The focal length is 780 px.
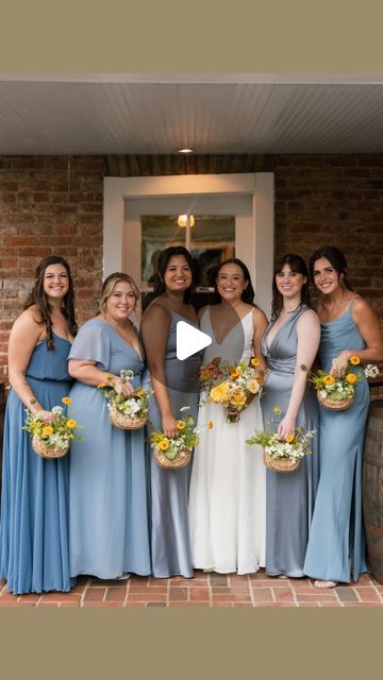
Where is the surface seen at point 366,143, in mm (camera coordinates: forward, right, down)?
(5367, 1202, -1348)

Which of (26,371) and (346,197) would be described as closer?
(26,371)

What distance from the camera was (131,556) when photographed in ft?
13.3

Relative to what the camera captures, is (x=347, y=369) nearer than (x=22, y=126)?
Yes

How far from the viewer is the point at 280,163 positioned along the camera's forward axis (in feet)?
18.8

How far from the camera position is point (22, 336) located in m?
3.79

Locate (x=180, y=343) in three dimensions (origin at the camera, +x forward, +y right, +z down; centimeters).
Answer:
(408, -6, 2)

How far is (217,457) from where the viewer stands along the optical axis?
13.6ft

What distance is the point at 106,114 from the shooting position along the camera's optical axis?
460cm

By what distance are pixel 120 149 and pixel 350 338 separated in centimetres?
241

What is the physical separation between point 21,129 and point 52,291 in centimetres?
165

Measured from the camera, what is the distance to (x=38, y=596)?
3.83m

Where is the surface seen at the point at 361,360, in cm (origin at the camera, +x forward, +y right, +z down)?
(402, 87, 11)

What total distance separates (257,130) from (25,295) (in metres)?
2.15

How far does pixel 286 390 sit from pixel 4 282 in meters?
2.71

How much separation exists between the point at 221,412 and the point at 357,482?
2.63 ft

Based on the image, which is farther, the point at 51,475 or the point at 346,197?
the point at 346,197

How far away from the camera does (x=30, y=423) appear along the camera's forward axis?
145 inches

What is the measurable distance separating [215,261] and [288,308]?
191 cm

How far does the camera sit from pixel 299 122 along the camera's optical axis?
479cm

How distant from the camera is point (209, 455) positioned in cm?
416
